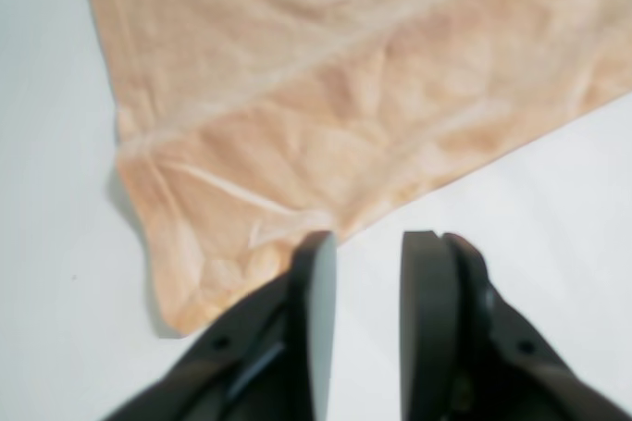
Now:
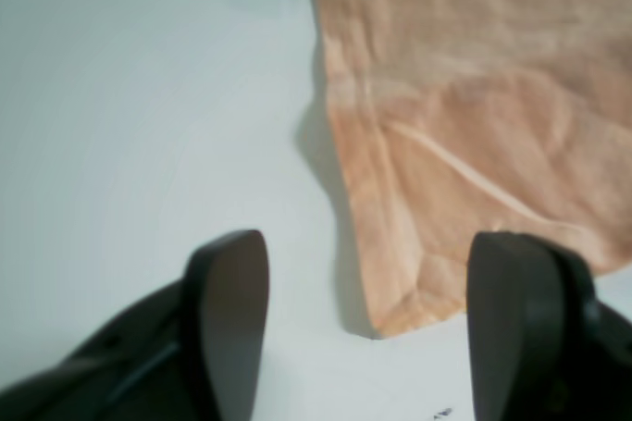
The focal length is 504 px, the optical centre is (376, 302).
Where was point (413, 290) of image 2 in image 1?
[196, 289]
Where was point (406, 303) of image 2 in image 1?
[192, 301]
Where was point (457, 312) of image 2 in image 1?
[230, 298]
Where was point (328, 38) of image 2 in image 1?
[121, 108]
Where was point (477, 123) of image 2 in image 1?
[230, 149]
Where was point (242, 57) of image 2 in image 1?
[63, 137]
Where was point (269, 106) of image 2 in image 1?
[86, 171]
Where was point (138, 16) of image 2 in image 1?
out of view
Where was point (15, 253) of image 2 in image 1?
out of view
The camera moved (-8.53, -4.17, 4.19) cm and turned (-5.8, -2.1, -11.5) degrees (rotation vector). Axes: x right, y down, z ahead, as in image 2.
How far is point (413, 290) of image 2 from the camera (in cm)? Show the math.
Match in image 1: (196, 289)
Lens distortion: small
Without the rotation = (196, 289) rotated by (5.8, 2.1, 11.5) degrees = (226, 205)
Parallax in x = 226 - 413 = -187 px
Pixels from centre = 226 - 376 = -150 px
Depth = (focal length · move right - pixels from centre · move ahead) / parallax = (504 · (-8.53) - (-150) · 4.19) / (-187) = (-4299.12 - (-628.5)) / (-187) = -3670.62 / (-187) = 19.6 cm
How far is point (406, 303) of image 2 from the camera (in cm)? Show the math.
Match in image 1: (192, 301)
Lens distortion: small
Without the rotation = (192, 301) rotated by (5.8, 2.1, 11.5) degrees = (220, 216)
Parallax in x = 220 - 406 = -186 px
Pixels from centre = 220 - 376 = -156 px
Depth = (focal length · move right - pixels from centre · move ahead) / parallax = (504 · (-8.53) - (-156) · 4.19) / (-186) = (-4299.12 - (-653.64)) / (-186) = -3645.48 / (-186) = 19.6 cm
